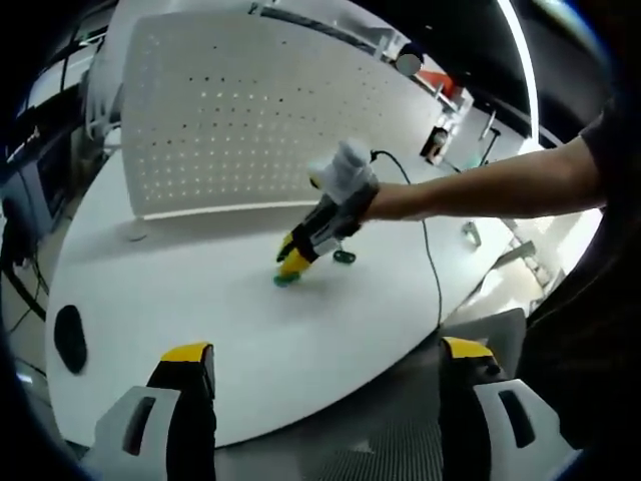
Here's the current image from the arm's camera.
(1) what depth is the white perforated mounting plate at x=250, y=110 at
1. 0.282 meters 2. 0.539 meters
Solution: 1. 0.282 meters
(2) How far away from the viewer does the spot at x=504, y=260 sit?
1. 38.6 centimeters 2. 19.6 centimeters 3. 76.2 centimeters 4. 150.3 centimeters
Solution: 3. 76.2 centimeters
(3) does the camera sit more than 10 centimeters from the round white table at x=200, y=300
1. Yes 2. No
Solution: 1. Yes
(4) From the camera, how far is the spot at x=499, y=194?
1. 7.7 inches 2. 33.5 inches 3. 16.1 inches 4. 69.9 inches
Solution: 1. 7.7 inches
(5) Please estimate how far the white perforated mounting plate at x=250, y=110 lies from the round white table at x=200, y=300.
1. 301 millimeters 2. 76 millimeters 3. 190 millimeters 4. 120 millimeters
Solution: 1. 301 millimeters
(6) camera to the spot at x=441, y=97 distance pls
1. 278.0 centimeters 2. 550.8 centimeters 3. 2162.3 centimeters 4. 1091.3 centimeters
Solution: 1. 278.0 centimeters
